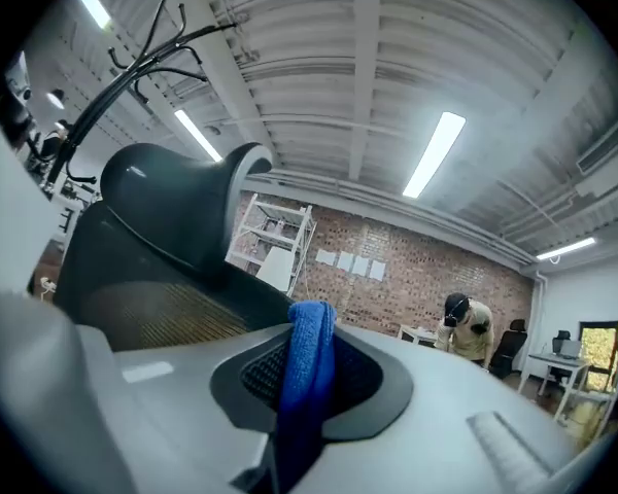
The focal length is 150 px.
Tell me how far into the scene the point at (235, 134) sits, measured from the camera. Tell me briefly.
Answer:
Roughly 2.38 meters from the viewpoint.
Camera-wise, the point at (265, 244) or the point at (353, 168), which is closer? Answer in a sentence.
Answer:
It looks like the point at (353, 168) is nearer.
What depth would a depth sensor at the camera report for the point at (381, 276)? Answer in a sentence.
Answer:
That's 2.39 meters.
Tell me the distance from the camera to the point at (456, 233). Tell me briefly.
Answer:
Approximately 2.21 meters.
